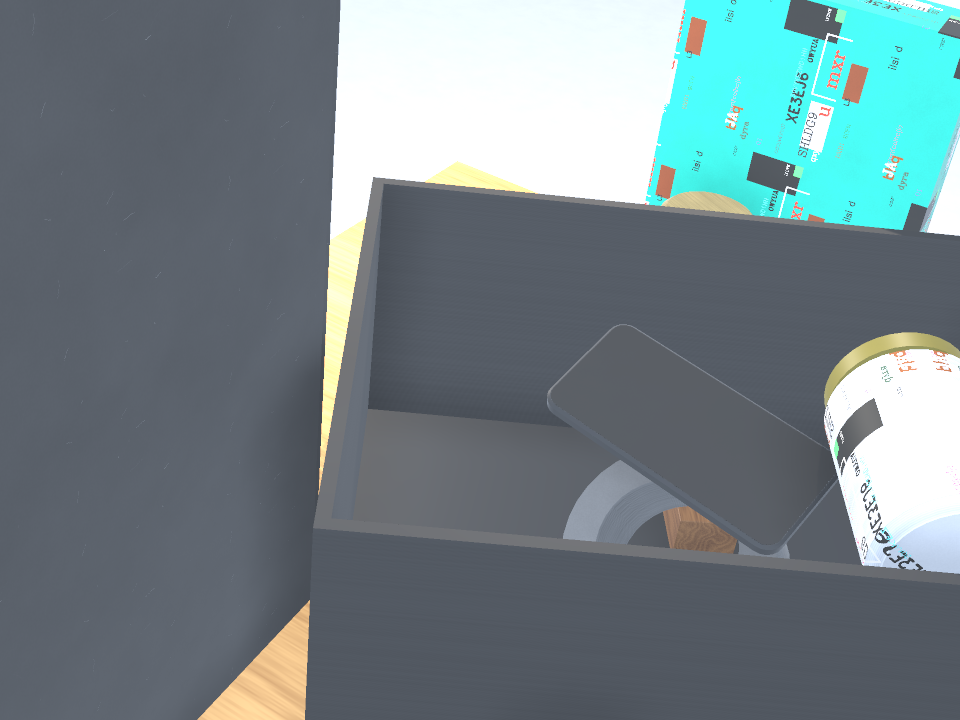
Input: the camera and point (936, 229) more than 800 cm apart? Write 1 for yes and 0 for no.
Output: 0
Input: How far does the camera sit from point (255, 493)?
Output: approx. 64 cm
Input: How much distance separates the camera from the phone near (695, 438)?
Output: approx. 70 cm
